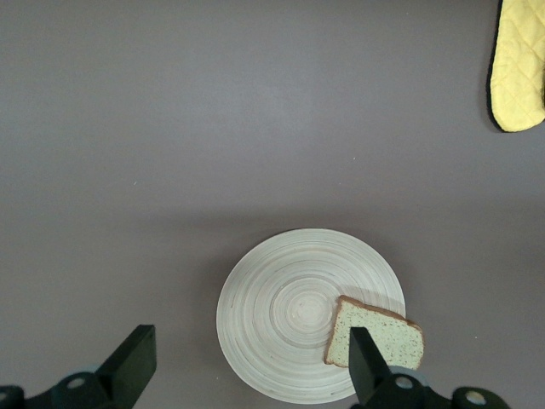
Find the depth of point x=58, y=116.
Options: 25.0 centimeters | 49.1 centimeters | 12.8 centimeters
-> 49.1 centimeters
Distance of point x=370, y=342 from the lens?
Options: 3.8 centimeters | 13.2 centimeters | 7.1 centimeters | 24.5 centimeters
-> 13.2 centimeters
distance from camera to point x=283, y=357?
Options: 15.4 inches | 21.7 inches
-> 21.7 inches
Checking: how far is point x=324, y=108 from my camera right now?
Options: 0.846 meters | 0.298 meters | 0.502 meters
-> 0.502 meters
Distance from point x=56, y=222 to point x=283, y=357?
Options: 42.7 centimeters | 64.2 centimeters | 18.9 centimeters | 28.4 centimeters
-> 42.7 centimeters
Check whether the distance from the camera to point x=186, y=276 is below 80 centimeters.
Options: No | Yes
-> Yes
